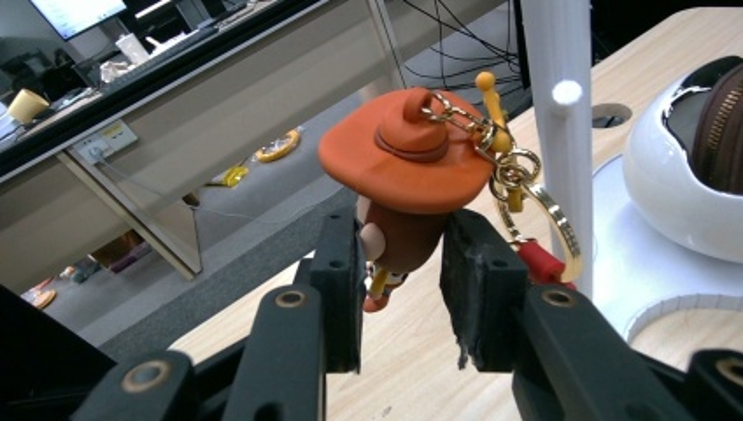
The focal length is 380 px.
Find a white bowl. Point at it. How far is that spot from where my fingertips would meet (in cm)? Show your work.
Where the fingertips would meet: at (403, 235), depth: about 11.4 cm
White bowl: at (694, 214), depth: about 21.6 cm
Forward = object depth - fingertip depth = 21.6 - 11.4 = 10.2 cm
Right of the fingertips: about 17.6 cm
Down from the fingertips: about -0.5 cm
Total distance = sqrt(forward^2 + right^2 + down^2) = sqrt(10.2^2 + 17.6^2 + (-0.5)^2) = 20.3 cm
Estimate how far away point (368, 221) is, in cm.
9.3
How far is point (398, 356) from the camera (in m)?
0.303
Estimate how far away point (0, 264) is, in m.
1.397
